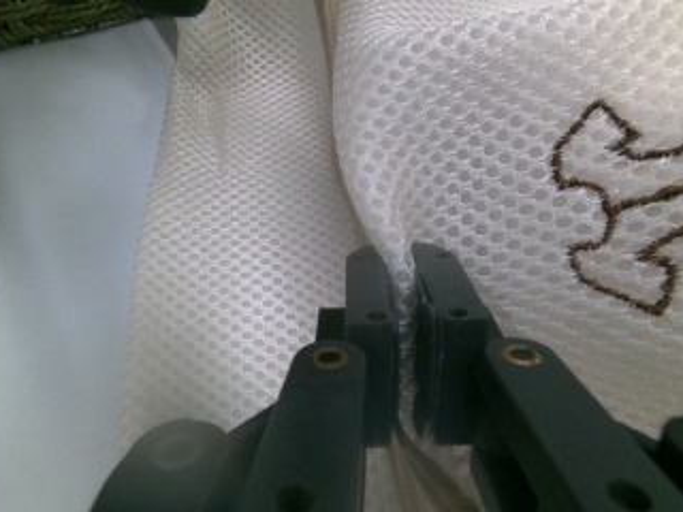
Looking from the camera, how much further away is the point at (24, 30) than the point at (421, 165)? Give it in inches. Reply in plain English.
Something like 3.8 in.
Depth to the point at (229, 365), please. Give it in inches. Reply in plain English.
That's 4.9 in.
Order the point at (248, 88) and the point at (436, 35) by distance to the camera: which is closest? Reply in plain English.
That would be the point at (436, 35).
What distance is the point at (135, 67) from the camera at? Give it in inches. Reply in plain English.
8.0 in.
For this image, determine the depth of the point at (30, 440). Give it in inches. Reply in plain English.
Somewhere near 5.0 in.
